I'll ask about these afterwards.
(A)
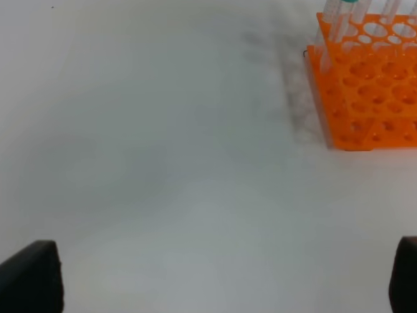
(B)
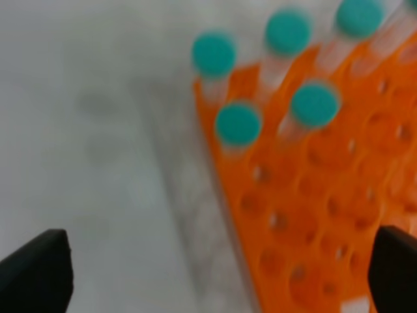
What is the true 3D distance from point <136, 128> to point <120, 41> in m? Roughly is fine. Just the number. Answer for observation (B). 0.07
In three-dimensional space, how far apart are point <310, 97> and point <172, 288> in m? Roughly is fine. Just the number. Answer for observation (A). 0.27
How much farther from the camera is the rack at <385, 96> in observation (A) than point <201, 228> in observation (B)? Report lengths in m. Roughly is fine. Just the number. 0.18
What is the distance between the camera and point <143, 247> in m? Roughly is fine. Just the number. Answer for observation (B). 0.24
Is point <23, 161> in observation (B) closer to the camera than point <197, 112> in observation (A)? Yes
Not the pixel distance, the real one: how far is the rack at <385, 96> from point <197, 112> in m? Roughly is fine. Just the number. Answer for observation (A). 0.19
